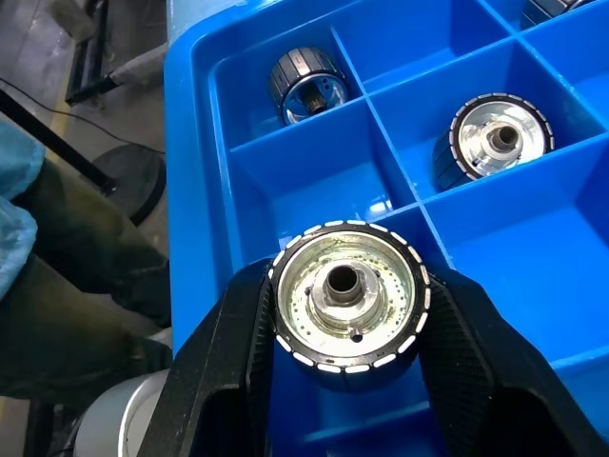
**the depth at the roller seen at (347,296)? Answer in a sentence.**
I'd estimate 80 millimetres.

**Please tell me the depth of the surface at (540,289) as seen from the camera. Tell me briefly.**
Roughly 126 millimetres from the viewpoint.

**is the surface at (563,190) further away than 90 millimetres from cam**
yes

**What's the additional depth of the surface at (400,21) compared with the surface at (345,316)? Tell me briefly.**
By about 87 millimetres.

**Could you check if the surface at (177,64) is closer to the camera than 400 millimetres?**
yes

**If you stretched a string from the surface at (400,21) straight to the roller seen at (347,296), how long would it be? Answer in a sentence.**
My estimate is 142 millimetres.

